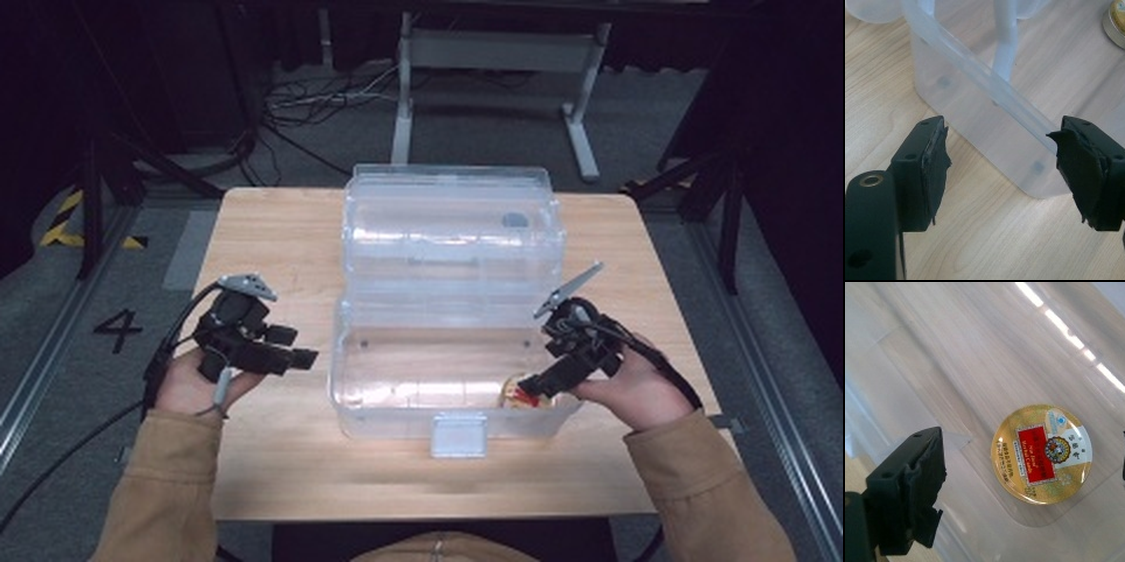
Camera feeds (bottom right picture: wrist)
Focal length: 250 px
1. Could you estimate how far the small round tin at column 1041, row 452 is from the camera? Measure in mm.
Roughly 170 mm.
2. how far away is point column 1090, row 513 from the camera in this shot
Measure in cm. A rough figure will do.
The camera is 18 cm from point column 1090, row 513.
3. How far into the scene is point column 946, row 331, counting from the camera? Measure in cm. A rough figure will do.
That's 22 cm.
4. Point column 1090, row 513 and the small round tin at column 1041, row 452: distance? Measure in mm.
Best guess: 65 mm.
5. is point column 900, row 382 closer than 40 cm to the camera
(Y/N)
Y
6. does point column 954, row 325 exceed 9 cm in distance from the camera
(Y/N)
Y
